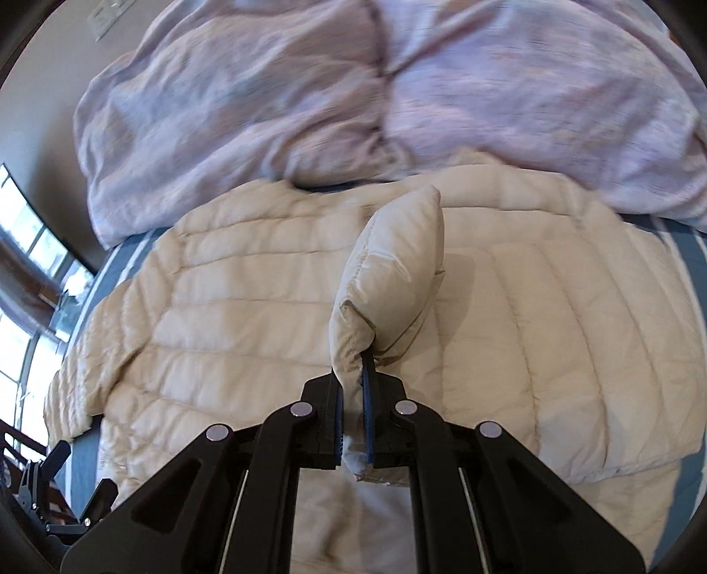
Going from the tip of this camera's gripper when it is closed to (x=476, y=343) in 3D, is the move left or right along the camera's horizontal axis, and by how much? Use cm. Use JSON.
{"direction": "right", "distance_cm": 7.4}

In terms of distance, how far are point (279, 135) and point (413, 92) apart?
0.483 ft

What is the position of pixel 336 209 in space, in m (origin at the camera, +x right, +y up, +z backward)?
(-0.014, 0.071, -0.235)

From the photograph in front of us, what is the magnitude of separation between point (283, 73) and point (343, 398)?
289 mm

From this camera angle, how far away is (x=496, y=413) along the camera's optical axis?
127 millimetres

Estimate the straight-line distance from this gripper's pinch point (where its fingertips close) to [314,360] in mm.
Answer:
52

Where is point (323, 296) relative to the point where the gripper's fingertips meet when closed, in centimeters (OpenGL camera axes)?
(-2.2, 3.2, -6.7)

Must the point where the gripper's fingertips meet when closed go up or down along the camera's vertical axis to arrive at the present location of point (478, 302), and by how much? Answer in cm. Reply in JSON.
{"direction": "up", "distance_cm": 2.8}

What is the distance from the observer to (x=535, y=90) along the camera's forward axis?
0.15 metres

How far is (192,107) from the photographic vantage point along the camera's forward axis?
0.762ft

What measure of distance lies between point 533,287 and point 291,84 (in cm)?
29.1

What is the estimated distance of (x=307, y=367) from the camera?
0.563 feet

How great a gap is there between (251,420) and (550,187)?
1.006 ft

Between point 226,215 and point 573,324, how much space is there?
324 millimetres

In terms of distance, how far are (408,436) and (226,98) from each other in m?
0.33

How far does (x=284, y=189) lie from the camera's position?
0.26m

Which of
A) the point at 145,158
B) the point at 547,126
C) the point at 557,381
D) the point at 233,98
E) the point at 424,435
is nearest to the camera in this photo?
the point at 424,435

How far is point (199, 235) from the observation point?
10.35 inches

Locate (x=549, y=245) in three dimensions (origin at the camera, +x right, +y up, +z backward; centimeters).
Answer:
(15.7, 3.5, -17.5)

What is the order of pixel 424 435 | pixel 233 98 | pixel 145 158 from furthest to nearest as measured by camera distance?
1. pixel 145 158
2. pixel 233 98
3. pixel 424 435

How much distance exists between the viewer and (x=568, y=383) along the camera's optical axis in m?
0.12

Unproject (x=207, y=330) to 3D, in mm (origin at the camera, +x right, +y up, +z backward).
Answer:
(-118, -33, -198)

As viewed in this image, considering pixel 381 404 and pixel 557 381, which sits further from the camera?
pixel 557 381

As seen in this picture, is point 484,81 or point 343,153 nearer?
point 484,81

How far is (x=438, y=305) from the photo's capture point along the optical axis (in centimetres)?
17.0

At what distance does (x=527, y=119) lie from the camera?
0.572ft
